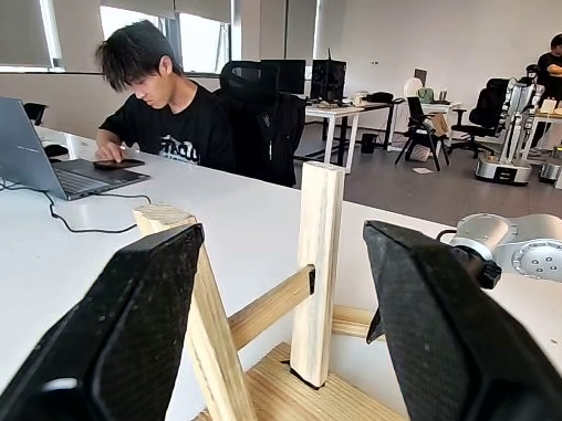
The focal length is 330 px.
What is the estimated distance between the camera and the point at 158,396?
0.228ft

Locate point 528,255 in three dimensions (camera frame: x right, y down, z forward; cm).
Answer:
(25.6, 4.7, 35.6)

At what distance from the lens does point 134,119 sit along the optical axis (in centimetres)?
115.6

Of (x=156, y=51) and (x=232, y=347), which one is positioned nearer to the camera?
(x=232, y=347)

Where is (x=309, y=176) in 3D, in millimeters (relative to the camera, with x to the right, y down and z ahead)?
(24, -29, 287)

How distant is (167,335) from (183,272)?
0.02 m

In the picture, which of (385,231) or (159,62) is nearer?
(385,231)

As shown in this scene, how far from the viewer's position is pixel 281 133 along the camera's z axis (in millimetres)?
1233

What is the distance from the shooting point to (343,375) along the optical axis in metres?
0.36

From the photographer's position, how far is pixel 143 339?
2.48 inches

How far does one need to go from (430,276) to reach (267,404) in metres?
0.29

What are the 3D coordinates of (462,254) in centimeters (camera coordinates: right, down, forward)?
(19.0, 4.6, 35.8)

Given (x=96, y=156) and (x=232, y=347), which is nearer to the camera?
(x=232, y=347)

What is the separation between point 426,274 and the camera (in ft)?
0.22

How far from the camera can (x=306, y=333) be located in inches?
12.05

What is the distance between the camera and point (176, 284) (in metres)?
0.08

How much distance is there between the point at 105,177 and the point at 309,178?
76.9 cm

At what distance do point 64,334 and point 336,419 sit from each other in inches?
11.99

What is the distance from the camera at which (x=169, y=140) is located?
1097mm

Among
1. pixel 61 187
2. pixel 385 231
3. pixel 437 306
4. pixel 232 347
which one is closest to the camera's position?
pixel 437 306

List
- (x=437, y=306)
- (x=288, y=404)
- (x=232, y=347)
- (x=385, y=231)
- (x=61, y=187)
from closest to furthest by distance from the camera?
1. (x=437, y=306)
2. (x=385, y=231)
3. (x=232, y=347)
4. (x=288, y=404)
5. (x=61, y=187)

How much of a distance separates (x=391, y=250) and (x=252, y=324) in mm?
186
